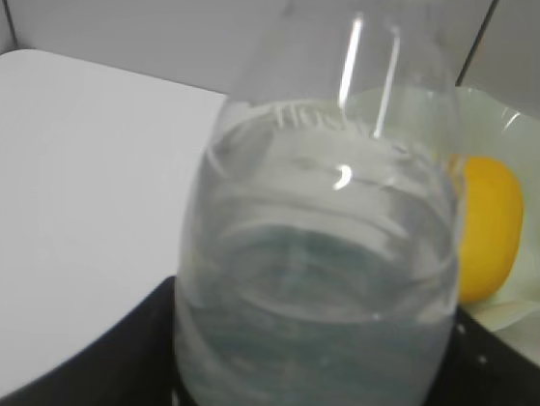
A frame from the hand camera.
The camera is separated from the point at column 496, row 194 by twenty-nine centimetres.
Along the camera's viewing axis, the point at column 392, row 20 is thirty-seven centimetres out.
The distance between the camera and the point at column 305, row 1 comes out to thirty-seven centimetres.
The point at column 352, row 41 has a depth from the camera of thirty-seven centimetres.
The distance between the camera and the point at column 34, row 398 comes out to seven centimetres.
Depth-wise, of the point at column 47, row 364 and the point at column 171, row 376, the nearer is the point at column 171, row 376.
